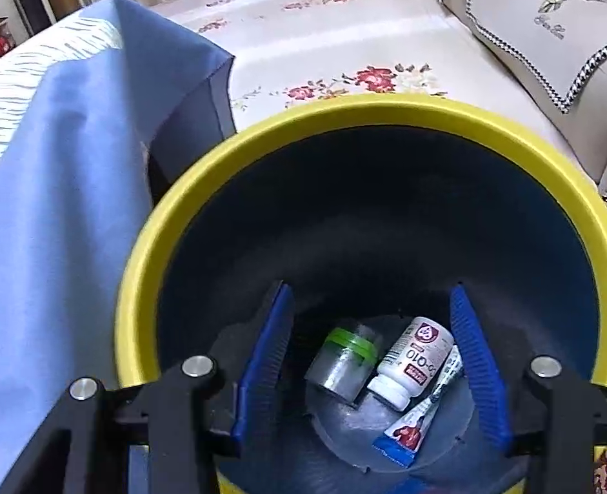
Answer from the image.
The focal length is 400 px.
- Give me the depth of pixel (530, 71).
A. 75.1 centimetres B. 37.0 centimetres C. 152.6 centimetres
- A.
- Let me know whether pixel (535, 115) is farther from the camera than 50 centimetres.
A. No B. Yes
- B.
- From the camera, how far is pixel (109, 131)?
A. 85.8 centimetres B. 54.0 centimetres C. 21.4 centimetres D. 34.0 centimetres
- C.
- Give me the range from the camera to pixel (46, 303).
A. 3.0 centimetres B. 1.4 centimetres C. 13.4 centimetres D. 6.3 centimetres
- C.
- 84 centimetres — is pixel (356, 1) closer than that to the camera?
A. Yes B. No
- B.
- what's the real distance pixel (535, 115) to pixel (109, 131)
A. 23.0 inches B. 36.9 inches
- B.
